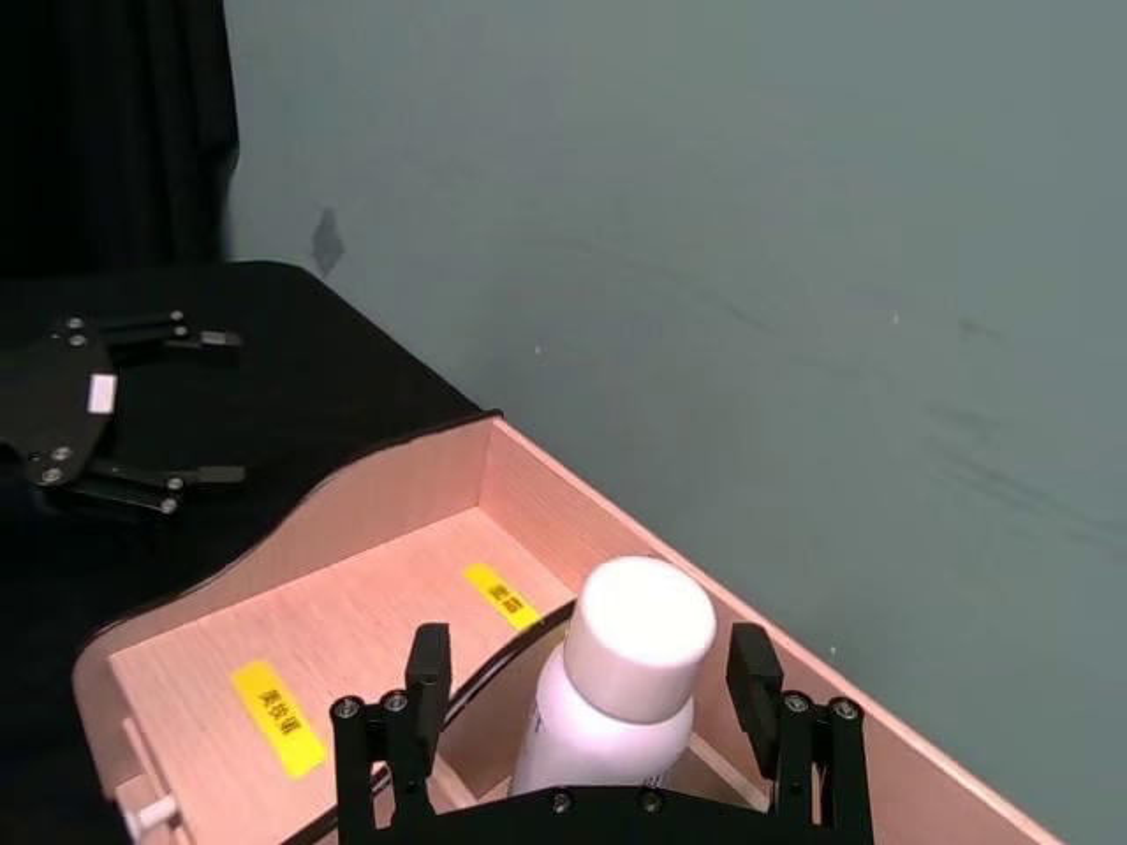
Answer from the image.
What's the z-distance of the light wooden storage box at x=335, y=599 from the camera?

29.1 cm

